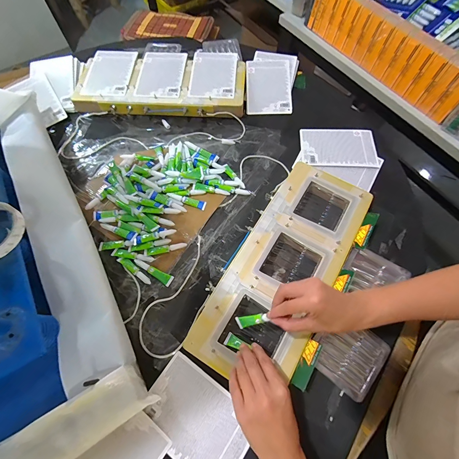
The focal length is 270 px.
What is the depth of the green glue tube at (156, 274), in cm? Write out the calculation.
Edges: (133, 260), (172, 280)
Real span: about 8.3 cm
Span in pixels = sqrt((172 - 133)^2 + (280 - 260)^2) = 44 px
Distance from the camera = focal length * real span / span in pixels = 270 * 8.3 / 44 = 50.9 cm
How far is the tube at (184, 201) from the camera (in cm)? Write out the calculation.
Edges: (167, 193), (205, 207)
Real span: about 8.5 cm
Span in pixels = sqrt((205 - 167)^2 + (207 - 193)^2) = 40 px
Distance from the camera = focal length * real span / span in pixels = 270 * 8.5 / 40 = 57.4 cm
